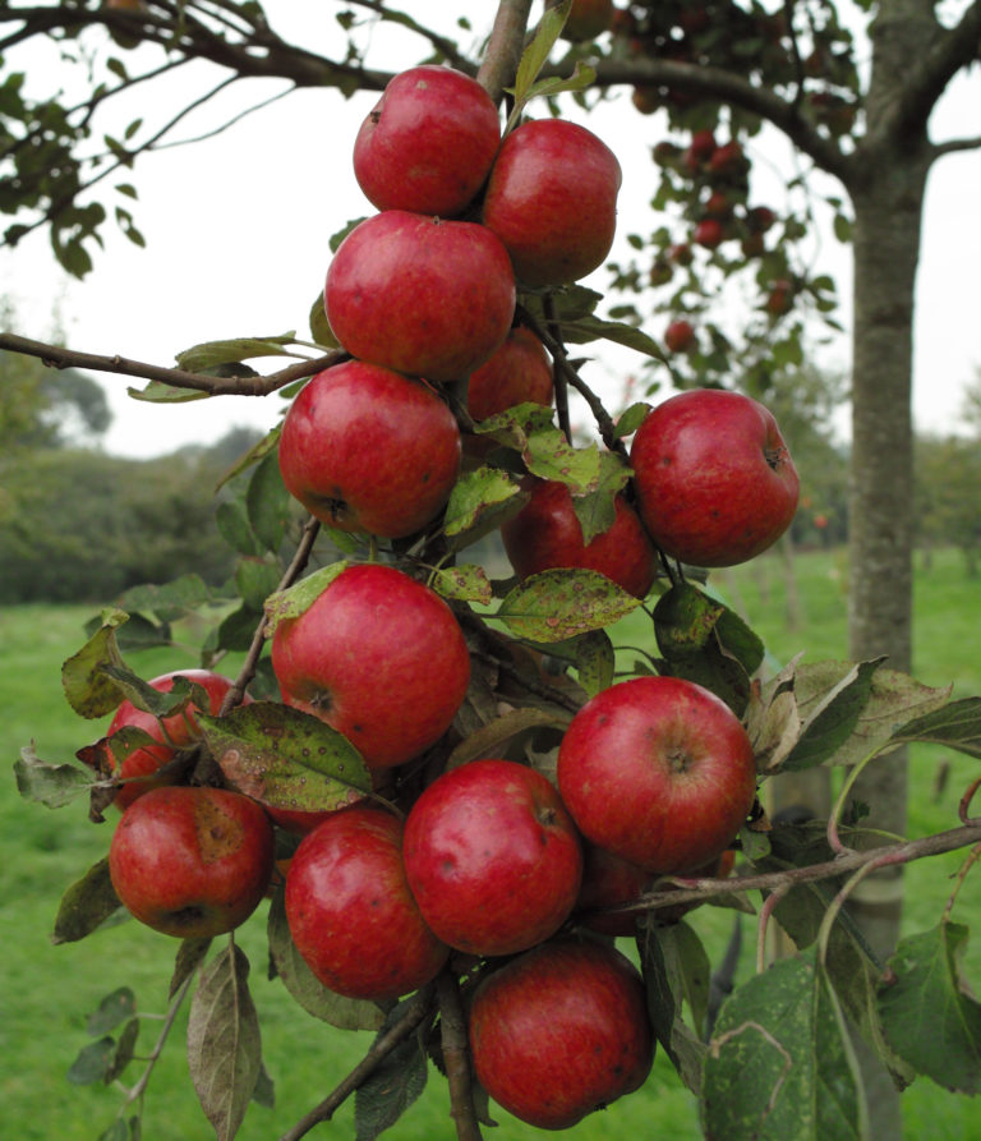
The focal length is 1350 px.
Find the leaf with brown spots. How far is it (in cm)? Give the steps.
Position in the image: (286, 758)
Opposite edges: (201, 725), (371, 788)
Span in pixels = √((371 − 201)² + (788 − 725)²) = 181 px
Actual span ≈ 7.3 cm
Distance from the camera = focal length × actual span ÷ span in pixels = 1350 × 7.3 ÷ 181 = 54.4 cm
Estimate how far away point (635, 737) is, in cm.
53.5
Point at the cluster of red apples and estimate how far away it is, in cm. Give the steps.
Position in the image: (409, 649)
Opposite edges: (486, 97), (486, 1086)
Span in pixels = 1086 − 97 = 989 px
Actual span ≈ 40.8 cm
Distance from the camera = focal length × actual span ÷ span in pixels = 1350 × 40.8 ÷ 989 = 55.7 cm
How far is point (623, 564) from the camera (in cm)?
61.2
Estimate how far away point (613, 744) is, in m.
0.54
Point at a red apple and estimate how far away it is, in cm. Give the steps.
Position in the image: (374, 662)
Opposite edges: (308, 608), (448, 726)
Span in pixels = √((448 − 308)² + (726 − 608)²) = 183 px
Actual span ≈ 7.4 cm
Distance from the camera = focal length × actual span ÷ span in pixels = 1350 × 7.4 ÷ 183 = 54.6 cm
